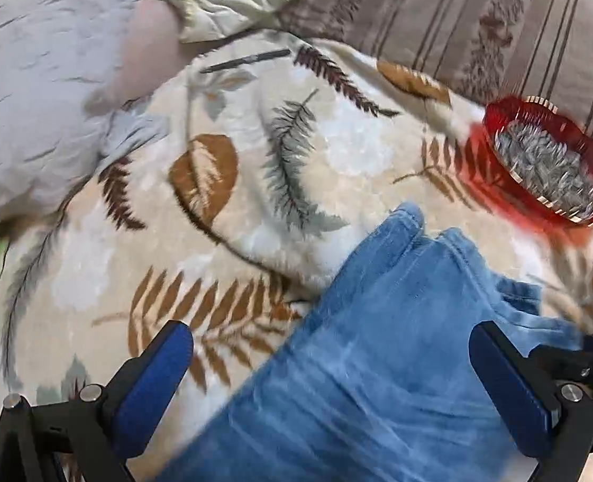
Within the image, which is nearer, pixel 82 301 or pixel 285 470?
pixel 285 470

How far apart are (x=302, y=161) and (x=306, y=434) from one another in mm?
229

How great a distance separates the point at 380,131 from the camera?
35.8 centimetres

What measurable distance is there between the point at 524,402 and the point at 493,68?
0.458 metres

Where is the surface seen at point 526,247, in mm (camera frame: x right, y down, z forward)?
(216, 8, 250)

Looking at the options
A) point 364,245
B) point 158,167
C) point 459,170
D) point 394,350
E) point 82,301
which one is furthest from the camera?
point 158,167

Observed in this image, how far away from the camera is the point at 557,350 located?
0.454 feet

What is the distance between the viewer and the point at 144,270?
279 mm

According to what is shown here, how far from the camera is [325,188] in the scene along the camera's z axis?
27.4 cm

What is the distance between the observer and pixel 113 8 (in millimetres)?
344

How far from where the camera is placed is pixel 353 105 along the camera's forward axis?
390 mm

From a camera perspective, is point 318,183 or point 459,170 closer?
point 318,183

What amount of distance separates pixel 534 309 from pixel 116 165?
0.459 meters

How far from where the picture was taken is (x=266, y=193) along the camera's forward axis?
0.301m

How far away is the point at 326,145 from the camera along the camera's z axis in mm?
349

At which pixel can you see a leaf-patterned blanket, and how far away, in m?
[279, 163], 0.326 m

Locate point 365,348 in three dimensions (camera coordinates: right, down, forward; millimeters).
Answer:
(41, 66, 187)

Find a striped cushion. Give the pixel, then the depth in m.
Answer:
(490, 4), 0.319 m

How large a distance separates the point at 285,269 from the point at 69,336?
21.8 centimetres

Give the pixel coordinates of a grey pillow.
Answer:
(9, 115)
